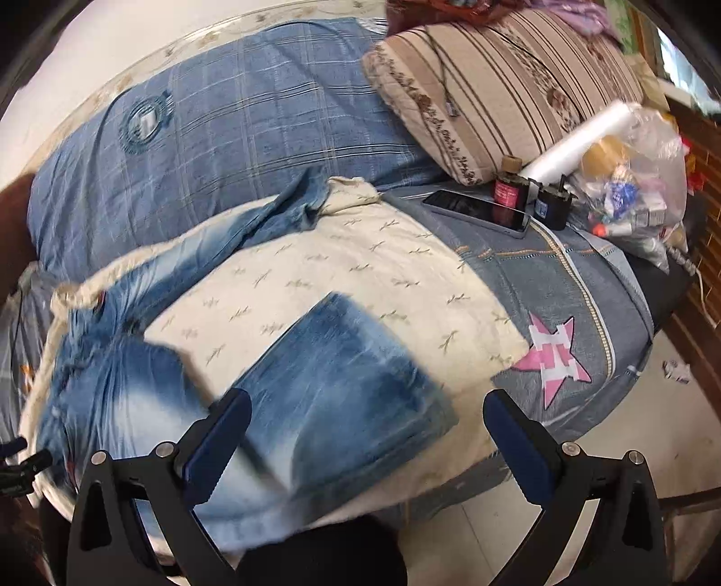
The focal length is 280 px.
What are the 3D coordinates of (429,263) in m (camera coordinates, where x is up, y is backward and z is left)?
(0.048, -0.299, -0.070)

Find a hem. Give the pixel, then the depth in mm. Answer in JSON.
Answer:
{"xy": [428, 394], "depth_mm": 173}

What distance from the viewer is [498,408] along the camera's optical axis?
89 millimetres

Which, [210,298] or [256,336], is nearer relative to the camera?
[256,336]

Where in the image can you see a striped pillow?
[509,86]

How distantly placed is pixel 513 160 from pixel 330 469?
0.46 meters

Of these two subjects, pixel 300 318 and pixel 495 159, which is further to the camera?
pixel 495 159

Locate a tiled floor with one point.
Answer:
[631,446]

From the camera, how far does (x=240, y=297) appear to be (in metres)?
0.30

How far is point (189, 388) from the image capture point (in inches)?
7.84

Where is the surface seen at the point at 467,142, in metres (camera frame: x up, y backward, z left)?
(0.253, -0.352, -0.156)

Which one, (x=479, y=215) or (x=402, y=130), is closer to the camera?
(x=479, y=215)

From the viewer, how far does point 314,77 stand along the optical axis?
40.4 centimetres

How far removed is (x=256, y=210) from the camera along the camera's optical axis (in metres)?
0.40

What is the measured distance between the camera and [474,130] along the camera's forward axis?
34.0 centimetres

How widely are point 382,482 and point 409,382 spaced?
0.07m

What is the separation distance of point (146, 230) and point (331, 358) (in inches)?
21.42

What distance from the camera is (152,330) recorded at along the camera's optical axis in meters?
0.28

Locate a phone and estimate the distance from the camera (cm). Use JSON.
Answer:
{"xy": [477, 212], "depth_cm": 36.1}

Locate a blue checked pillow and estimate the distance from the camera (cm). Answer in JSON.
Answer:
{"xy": [234, 121], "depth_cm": 40.5}

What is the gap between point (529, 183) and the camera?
0.35 meters

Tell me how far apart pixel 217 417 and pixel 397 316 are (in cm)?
18.9
